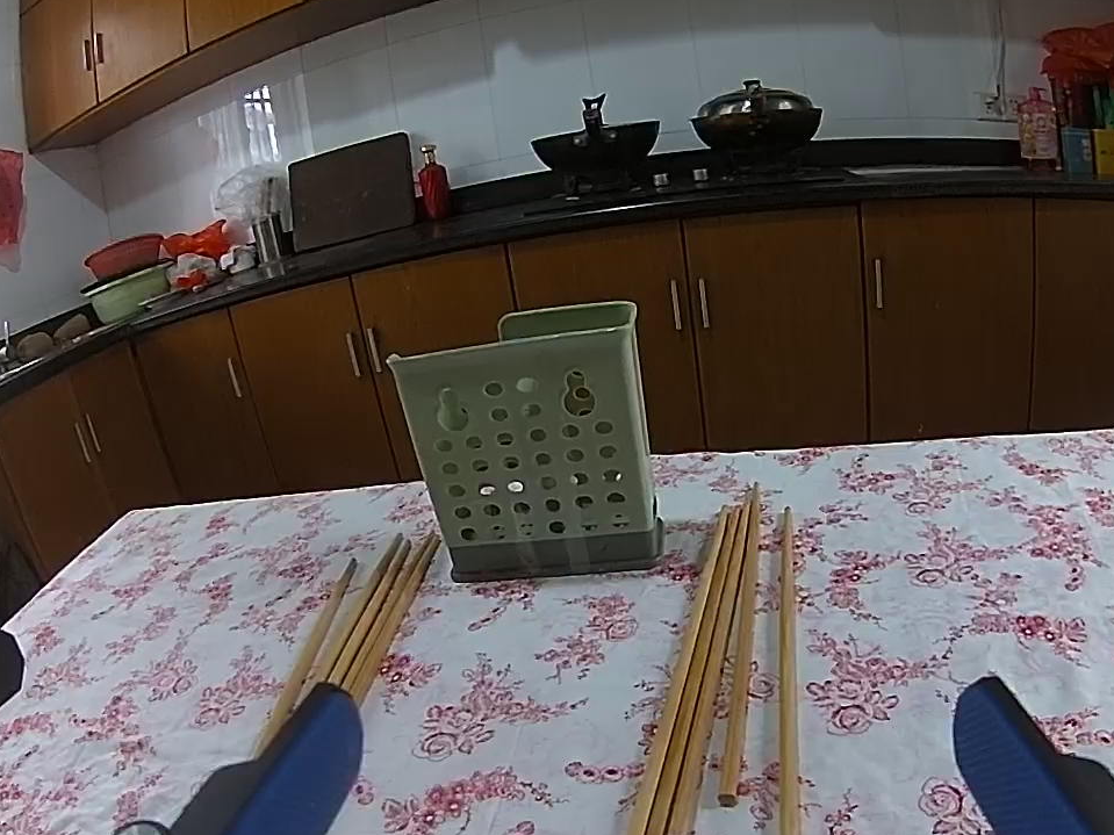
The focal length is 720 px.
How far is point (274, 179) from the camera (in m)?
1.872
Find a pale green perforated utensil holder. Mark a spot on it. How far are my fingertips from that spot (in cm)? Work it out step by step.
Where the fingertips would meet: pixel (667, 688), depth: about 12.9 cm
Pale green perforated utensil holder: pixel (532, 444), depth: about 38.2 cm
Forward = object depth - fingertip depth = 38.2 - 12.9 = 25.3 cm
Right of the fingertips: about -7.1 cm
Down from the fingertips: about -6.2 cm
Total distance = sqrt(forward^2 + right^2 + down^2) = sqrt(25.3^2 + (-7.1)^2 + (-6.2)^2) = 27.0 cm
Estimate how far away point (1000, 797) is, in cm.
9.2
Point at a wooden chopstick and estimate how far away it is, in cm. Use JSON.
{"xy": [712, 554], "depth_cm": 41.0}
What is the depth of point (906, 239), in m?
1.411
